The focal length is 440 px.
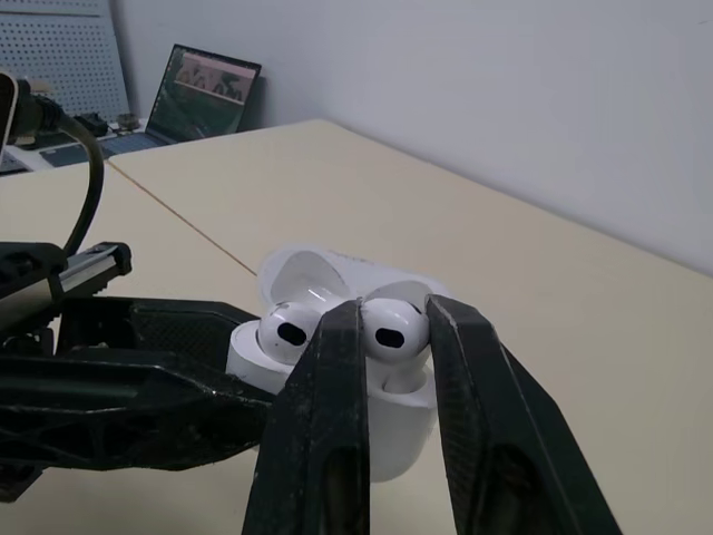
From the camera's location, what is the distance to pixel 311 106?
87.0 cm

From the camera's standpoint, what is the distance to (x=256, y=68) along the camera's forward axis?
909 mm

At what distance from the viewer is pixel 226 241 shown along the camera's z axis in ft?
1.509

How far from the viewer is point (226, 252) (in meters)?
0.443

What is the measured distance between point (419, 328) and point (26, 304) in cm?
10.4

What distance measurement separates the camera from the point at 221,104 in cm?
95.2

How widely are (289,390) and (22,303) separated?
9.1 centimetres

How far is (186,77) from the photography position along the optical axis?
1.010 meters

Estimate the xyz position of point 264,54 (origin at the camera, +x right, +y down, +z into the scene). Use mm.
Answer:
(-195, -448, 898)

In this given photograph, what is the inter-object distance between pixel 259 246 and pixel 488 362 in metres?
0.406

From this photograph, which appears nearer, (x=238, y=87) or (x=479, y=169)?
(x=479, y=169)

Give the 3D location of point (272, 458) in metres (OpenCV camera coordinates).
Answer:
(-0.012, 0.025, 0.059)

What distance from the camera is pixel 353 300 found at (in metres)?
0.103

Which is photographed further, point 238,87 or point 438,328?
point 238,87

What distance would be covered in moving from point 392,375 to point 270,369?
27 mm

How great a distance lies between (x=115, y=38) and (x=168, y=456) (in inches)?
57.16

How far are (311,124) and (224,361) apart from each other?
77.7 centimetres

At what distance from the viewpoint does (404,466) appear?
0.099 m

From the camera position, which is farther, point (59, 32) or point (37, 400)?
point (59, 32)

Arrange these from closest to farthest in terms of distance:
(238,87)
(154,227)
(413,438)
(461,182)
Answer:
(413,438), (154,227), (461,182), (238,87)

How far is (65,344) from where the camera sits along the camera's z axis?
0.430ft

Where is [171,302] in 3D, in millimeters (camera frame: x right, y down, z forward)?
(-56, 10, 130)

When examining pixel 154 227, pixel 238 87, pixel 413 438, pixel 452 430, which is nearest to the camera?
pixel 452 430
